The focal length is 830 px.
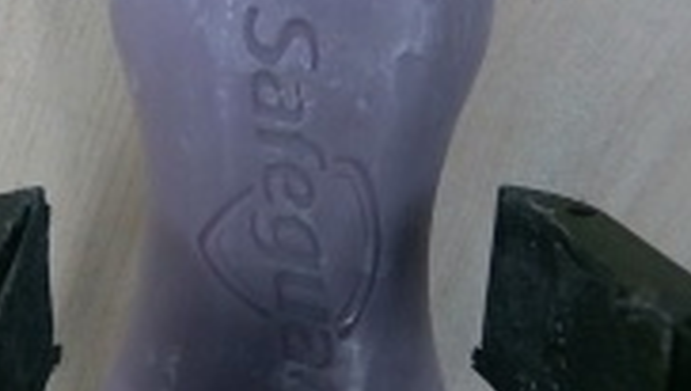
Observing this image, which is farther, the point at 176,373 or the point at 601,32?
the point at 601,32

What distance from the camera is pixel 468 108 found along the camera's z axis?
0.448 feet

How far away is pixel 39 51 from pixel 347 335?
0.064m

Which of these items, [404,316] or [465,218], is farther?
[465,218]

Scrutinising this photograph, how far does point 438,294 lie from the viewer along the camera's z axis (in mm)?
142

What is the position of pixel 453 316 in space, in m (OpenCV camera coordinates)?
(0.017, 0.020, 0.143)

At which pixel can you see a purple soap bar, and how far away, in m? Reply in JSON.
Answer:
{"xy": [286, 203], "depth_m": 0.102}

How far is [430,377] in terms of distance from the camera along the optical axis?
0.384ft

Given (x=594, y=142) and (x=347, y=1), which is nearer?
(x=347, y=1)

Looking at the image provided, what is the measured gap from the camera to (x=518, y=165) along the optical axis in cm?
14.0

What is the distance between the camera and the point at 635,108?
5.59 inches

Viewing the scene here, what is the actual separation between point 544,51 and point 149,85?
0.217ft

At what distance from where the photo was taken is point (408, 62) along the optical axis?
0.335ft

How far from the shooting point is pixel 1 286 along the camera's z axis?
0.256 feet

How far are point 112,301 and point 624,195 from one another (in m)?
0.086

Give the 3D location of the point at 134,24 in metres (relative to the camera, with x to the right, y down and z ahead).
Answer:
(-0.027, -0.022, 0.101)

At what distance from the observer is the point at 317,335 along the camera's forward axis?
4.16 inches
